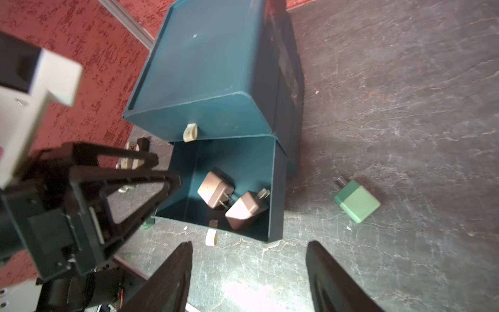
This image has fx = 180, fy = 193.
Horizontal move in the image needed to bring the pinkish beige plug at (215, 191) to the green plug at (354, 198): right.
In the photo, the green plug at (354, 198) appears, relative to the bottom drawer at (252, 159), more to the right.
